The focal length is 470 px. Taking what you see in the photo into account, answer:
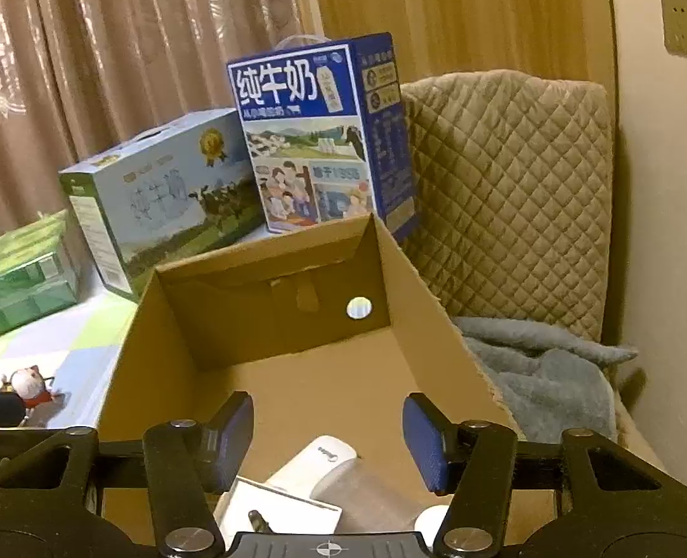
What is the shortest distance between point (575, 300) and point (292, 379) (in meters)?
0.577

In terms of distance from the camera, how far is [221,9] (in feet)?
4.193

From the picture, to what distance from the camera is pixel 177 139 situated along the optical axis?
2.053 ft

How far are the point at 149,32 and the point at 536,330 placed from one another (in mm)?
1439

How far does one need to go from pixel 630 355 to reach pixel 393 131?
573 mm

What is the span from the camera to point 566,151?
68.3cm

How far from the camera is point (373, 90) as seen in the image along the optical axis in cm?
54.7

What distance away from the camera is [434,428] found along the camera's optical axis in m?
0.103

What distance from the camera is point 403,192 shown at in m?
0.646

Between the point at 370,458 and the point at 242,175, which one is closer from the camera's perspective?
the point at 370,458

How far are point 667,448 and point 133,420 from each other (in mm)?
895

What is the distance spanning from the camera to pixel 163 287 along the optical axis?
42.5 cm

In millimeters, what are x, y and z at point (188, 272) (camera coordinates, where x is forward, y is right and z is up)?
(423, -142, 6)

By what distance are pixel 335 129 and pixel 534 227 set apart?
0.376 meters

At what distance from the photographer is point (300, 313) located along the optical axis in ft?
1.527

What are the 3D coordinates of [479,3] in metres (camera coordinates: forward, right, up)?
(0.629, 0.214, 0.428)

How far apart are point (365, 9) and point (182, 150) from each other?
0.343 metres

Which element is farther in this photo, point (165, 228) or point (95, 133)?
point (95, 133)

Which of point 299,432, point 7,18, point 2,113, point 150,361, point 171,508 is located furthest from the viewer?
point 2,113

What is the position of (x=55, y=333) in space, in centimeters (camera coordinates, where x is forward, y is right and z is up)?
(60.6, -42.4, -7.8)

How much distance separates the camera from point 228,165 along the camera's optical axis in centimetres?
71.2

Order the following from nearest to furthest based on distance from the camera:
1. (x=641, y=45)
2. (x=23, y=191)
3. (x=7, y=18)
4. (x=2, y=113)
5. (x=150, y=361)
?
(x=150, y=361), (x=641, y=45), (x=7, y=18), (x=2, y=113), (x=23, y=191)
